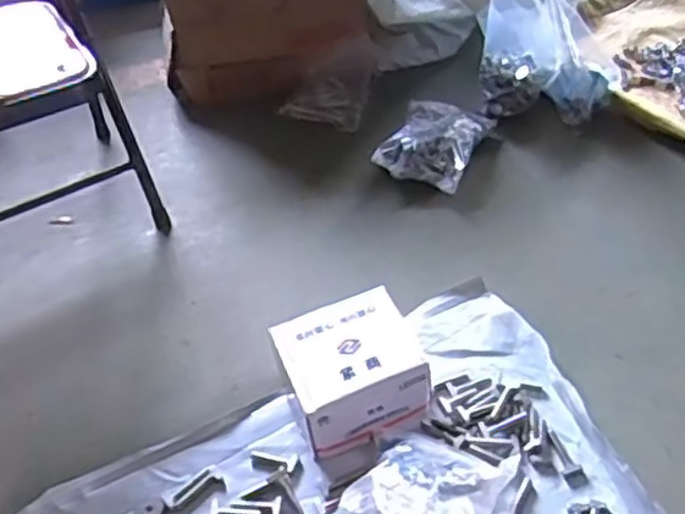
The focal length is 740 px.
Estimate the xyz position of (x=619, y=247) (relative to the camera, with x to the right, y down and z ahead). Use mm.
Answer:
(391, -14, 1020)

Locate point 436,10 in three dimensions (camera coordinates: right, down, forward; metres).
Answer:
(0.173, -0.451, 1.325)

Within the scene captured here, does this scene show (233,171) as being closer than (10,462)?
No

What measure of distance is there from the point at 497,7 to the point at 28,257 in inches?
32.16

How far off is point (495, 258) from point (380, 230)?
0.18 meters

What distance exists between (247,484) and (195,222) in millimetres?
460

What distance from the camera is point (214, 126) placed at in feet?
4.48

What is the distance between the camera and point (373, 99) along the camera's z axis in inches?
55.35

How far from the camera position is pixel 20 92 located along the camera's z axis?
3.151 feet

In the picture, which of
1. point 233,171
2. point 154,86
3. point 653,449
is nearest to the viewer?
point 653,449

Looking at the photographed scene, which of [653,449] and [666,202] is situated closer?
[653,449]

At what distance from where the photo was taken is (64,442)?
2.932 feet

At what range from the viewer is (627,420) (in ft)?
2.79

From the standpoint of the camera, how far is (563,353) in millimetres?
927

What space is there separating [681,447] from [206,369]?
562 millimetres

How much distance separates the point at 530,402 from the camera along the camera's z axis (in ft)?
2.79

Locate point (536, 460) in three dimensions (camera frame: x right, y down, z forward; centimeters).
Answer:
(21.1, 21.9, 80.3)

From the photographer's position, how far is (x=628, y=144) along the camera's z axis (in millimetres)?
1229

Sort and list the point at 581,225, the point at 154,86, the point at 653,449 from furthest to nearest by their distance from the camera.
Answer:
the point at 154,86
the point at 581,225
the point at 653,449

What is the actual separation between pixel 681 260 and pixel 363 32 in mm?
690

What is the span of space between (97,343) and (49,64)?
0.37 metres

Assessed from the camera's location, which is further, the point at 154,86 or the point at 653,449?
the point at 154,86

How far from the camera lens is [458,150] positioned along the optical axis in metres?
1.15
